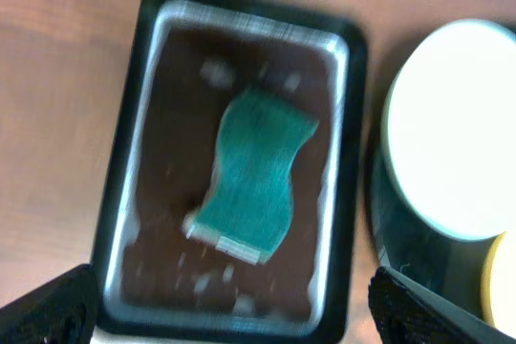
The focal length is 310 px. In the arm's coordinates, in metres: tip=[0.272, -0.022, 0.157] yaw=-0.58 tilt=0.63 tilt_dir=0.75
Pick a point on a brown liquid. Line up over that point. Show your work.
Brown liquid: pixel (188, 105)
Spot straight below the gripper: (197, 242)
Error right in the image ≈ -0.012 m
Error up in the image ≈ 0.117 m
Image right, in the arm's axes = (cos(yaw), sin(yaw)) = (cos(-0.58), sin(-0.58)) = (0.836, -0.548)
Image up, in the arm's axes = (-sin(yaw), cos(yaw)) = (0.548, 0.836)
Move = error right × image right + error up × image up = -0.012 × (0.836, -0.548) + 0.117 × (0.548, 0.836) = (0.054, 0.104) m
Target = tip + move = (0.272, -0.022) + (0.054, 0.104) = (0.326, 0.082) m
Distance to move = √(0.054² + 0.104²) = 0.117 m
Lined up already (within 0.02 m)? 0.117 ≥ 0.02, so no
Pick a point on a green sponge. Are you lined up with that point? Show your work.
Green sponge: pixel (242, 221)
Spot straight below the gripper: (197, 242)
Error right in the image ≈ 0.037 m
Error up in the image ≈ 0.017 m
Image right, in the arm's axes = (cos(yaw), sin(yaw)) = (cos(-0.58), sin(-0.58)) = (0.836, -0.548)
Image up, in the arm's axes = (-sin(yaw), cos(yaw)) = (0.548, 0.836)
Move = error right × image right + error up × image up = 0.037 × (0.836, -0.548) + 0.017 × (0.548, 0.836) = (0.040, -0.006) m
Target = tip + move = (0.272, -0.022) + (0.040, -0.006) = (0.312, -0.028) m
Distance to move = √(0.040² + (-0.006)²) = 0.040 m
Lined up (within 0.02 m)? 0.040 ≥ 0.02, so no
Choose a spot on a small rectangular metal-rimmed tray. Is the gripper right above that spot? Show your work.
Small rectangular metal-rimmed tray: pixel (184, 292)
Spot straight below the gripper: (197, 242)
Error right in the image ≈ -0.009 m
Error up in the image ≈ -0.042 m
Image right, in the arm's axes = (cos(yaw), sin(yaw)) = (cos(-0.58), sin(-0.58)) = (0.836, -0.548)
Image up, in the arm's axes = (-sin(yaw), cos(yaw)) = (0.548, 0.836)
Move = error right × image right + error up × image up = -0.009 × (0.836, -0.548) + (-0.042) × (0.548, 0.836) = (-0.031, -0.030) m
Target = tip + move = (0.272, -0.022) + (-0.031, -0.030) = (0.241, -0.052) m
Distance to move = √((-0.031)² + (-0.030)²) = 0.043 m
Lined up (within 0.02 m)? 0.043 ≥ 0.02, so no
